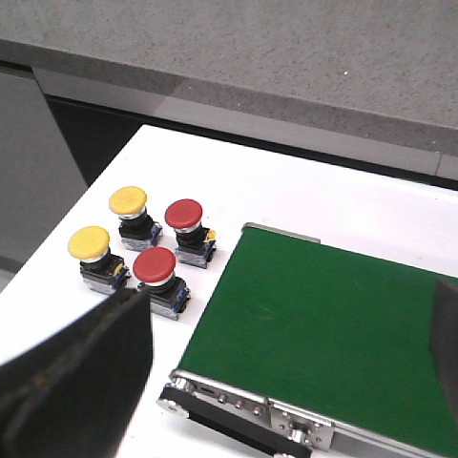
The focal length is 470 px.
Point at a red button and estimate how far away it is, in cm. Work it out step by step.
Location: (155, 262)
Edge pixels: (134, 265), (175, 265)
Size in the image = 175 − 134 = 41 px
Real size ≈ 3.7 cm
Distance = focal length × real size ÷ size in the image = 470 × 3.7 ÷ 41 = 42.4 cm
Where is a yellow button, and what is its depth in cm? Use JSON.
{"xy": [90, 242], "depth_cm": 44.3}
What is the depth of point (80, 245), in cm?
44.1
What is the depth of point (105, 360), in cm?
8.4
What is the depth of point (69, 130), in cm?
76.6
